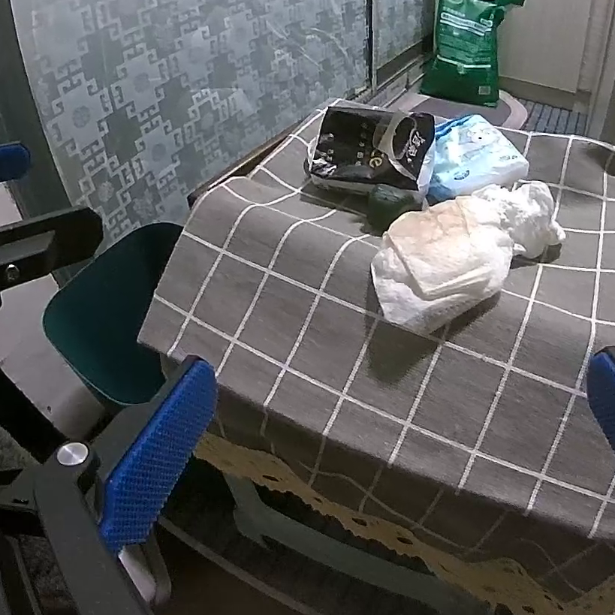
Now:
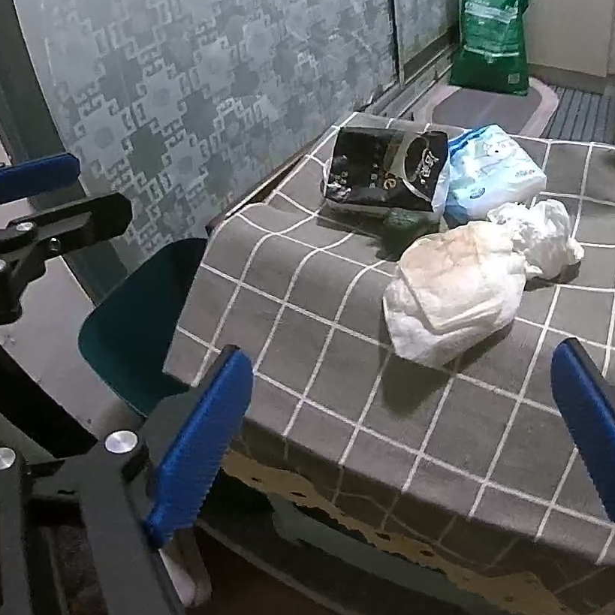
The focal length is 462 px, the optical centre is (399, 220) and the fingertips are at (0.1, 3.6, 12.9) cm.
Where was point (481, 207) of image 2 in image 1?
[466, 188]
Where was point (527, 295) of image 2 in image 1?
[512, 271]
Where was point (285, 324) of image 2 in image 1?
[269, 293]
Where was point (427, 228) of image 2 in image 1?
[412, 206]
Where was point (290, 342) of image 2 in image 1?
[273, 311]
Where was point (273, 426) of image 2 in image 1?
[253, 397]
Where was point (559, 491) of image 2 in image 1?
[549, 462]
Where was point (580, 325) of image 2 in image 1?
[565, 300]
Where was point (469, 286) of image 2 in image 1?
[459, 255]
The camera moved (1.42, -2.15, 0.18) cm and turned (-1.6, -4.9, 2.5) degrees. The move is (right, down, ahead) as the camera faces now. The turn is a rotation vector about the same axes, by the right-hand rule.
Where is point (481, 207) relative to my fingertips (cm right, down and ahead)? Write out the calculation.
Match in image 1: (466, 188)
Lens distortion: small
Without the rotation = (466, 188) rotated by (1.6, 4.9, -2.5) degrees = (505, 171)
Disparity in y = 171 - 207 = -36 px
Pixels from centre = 171 - 220 = -49 px
Depth = (focal length * move down - pixels from centre * move ahead) / disparity = (462 * (-2.15) - (-49) * 0.18) / (-36) = (-993.3 - (-8.82)) / (-36) = -984.48 / (-36) = 27.3 cm
Right of the camera = (x - centre x) * depth / focal length = (481 - 399) * 27.3 / 462 = 4.8 cm
Down from the camera = (y - centre y) * depth / focal length = (207 - 220) * 27.3 / 462 = -0.8 cm
Offset = (right, down, depth) - fingertips = (4.8, -0.8, 27.3) - (0.1, 3.6, 12.9) = (4.7, -4.4, 14.4) cm
Between the fingers? no
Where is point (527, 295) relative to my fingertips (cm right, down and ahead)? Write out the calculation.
Match in image 1: (512, 271)
Lens distortion: small
Without the rotation = (512, 271) rotated by (1.6, 4.9, -2.5) degrees = (556, 253)
Disparity in y = 253 - 295 = -42 px
Pixels from centre = 253 - 220 = 33 px
Depth = (focal length * move down - pixels from centre * move ahead) / disparity = (462 * (-2.15) - 33 * 0.18) / (-42) = (-993.3 - 5.94) / (-42) = -999.24 / (-42) = 23.8 cm
Right of the camera: about 6.8 cm
Down from the camera: about 4.0 cm
Offset = (right, down, depth) - fingertips = (6.8, 4.0, 23.8) - (0.1, 3.6, 12.9) = (6.7, 0.4, 10.9) cm
Between the fingers? no
